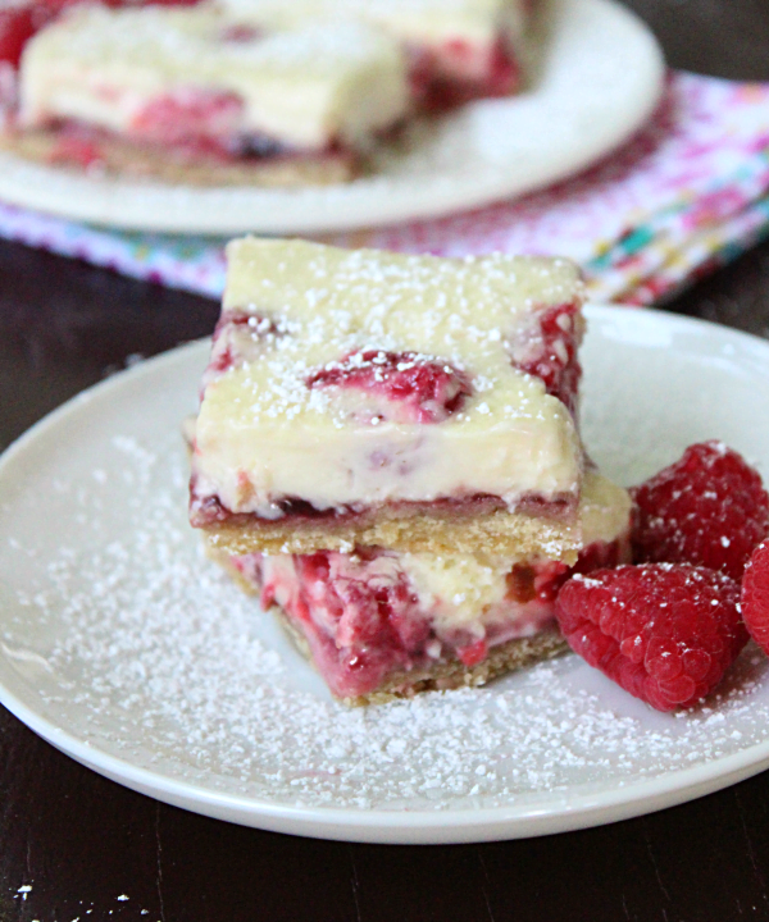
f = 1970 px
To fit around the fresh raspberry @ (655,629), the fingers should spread 1.8 cm.
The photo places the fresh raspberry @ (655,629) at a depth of 25.0 cm.
